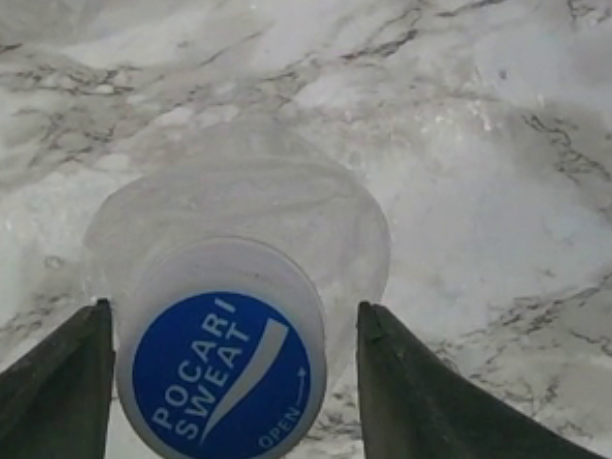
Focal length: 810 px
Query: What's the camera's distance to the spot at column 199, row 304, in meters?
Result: The depth is 0.128 m.
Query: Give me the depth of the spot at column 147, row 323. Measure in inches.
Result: 5.1 in from the camera.
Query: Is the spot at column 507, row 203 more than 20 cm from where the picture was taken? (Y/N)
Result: Y
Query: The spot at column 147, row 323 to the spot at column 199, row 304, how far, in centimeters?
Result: Close to 0.9 cm.
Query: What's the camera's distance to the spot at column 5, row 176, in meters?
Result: It's roughly 0.318 m from the lens.
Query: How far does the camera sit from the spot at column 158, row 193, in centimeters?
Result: 31.9 cm.
